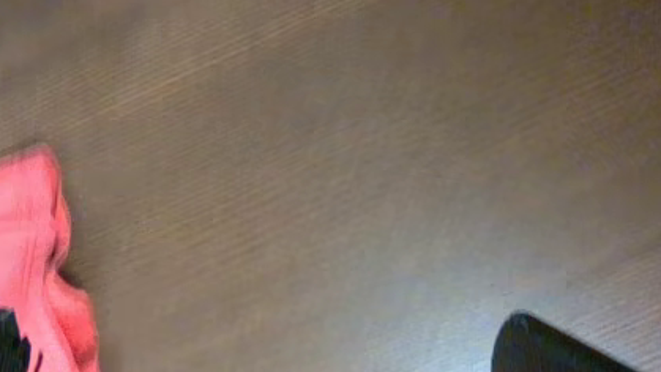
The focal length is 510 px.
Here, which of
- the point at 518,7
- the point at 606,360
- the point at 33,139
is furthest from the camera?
the point at 518,7

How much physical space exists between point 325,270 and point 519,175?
115mm

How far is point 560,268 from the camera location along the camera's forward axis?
29.0cm

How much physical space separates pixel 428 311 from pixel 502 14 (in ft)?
0.55

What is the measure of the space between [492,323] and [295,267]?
0.11 m

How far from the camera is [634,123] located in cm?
29.6

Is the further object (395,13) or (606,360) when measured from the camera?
(395,13)

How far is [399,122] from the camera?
28.4 cm

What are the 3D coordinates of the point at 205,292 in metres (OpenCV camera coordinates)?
(-0.067, 0.057, 0.271)

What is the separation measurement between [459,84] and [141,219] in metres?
0.19

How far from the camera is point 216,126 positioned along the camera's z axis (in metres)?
0.27

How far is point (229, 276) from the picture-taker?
0.27 meters

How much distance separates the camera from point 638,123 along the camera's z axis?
0.971 feet

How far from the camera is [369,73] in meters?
0.28

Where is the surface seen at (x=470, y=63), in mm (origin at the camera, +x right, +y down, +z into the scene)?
(76, -67, 289)

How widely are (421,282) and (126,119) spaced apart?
0.597 ft

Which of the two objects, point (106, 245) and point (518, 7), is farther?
point (518, 7)

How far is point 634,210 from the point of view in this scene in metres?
0.29

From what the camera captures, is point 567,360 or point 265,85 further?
point 265,85

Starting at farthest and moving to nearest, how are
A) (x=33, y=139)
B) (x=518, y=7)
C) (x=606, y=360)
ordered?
(x=518, y=7), (x=33, y=139), (x=606, y=360)

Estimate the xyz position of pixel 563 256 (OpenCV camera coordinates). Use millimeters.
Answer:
(121, 36, 290)

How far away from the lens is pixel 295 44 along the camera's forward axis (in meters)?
0.28

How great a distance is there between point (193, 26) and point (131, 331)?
0.17m
